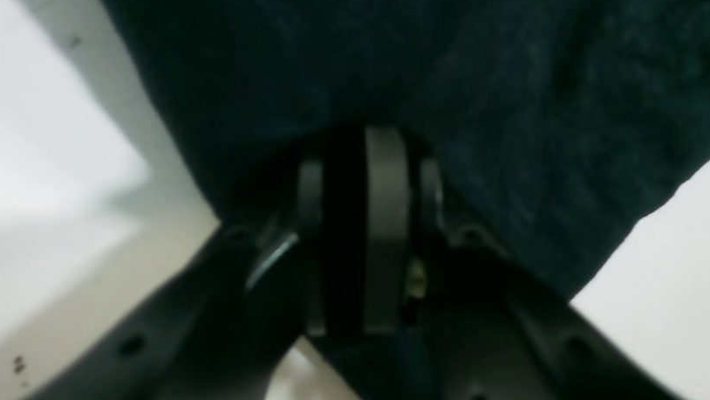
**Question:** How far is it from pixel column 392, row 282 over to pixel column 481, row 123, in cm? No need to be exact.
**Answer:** That's roughly 6 centimeters.

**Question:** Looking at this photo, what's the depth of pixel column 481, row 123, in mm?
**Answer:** Pixel column 481, row 123 sits about 132 millimeters away.

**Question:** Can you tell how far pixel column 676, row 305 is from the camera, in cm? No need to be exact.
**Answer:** It's 18 centimeters away.

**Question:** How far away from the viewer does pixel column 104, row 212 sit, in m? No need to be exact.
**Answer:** About 0.09 meters from the camera.

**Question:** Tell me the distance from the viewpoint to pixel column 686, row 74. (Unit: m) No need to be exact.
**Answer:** Looks like 0.17 meters.

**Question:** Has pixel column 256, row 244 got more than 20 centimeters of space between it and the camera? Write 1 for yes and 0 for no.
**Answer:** 0

